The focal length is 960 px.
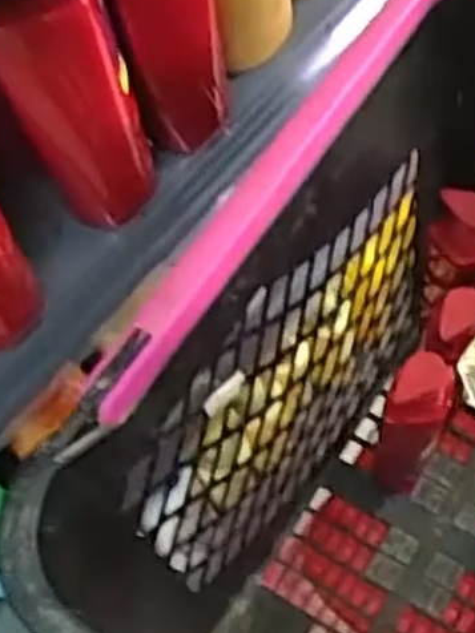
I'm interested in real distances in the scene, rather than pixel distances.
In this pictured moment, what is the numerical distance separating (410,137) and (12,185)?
1.082 feet

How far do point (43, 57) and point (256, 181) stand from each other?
0.151m

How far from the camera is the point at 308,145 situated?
2.012 ft

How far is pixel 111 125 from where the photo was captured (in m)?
0.674

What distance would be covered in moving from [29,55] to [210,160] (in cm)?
19.3

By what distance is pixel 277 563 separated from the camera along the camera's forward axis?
925mm

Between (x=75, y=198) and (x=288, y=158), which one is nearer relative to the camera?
(x=288, y=158)

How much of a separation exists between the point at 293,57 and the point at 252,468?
33.7 centimetres

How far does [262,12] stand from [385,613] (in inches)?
21.87

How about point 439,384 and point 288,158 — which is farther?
point 439,384

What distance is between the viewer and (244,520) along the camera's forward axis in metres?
0.801

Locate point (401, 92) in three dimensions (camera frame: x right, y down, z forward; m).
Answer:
(0.133, -0.181, 0.782)

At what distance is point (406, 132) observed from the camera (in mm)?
813

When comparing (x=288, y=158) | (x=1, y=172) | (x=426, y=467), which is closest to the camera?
(x=288, y=158)

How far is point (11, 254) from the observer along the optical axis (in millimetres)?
649

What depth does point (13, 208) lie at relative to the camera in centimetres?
71.1

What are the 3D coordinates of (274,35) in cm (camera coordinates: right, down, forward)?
(3.1, -22.1, 77.1)

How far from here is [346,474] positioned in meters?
0.951

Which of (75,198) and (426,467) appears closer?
(75,198)

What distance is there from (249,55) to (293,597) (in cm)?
50.4

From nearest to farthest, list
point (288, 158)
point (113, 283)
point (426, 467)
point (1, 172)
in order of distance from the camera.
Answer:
1. point (288, 158)
2. point (1, 172)
3. point (113, 283)
4. point (426, 467)

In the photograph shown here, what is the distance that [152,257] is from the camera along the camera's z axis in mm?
789

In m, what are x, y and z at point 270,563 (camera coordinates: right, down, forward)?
(0.033, 0.240, 0.928)
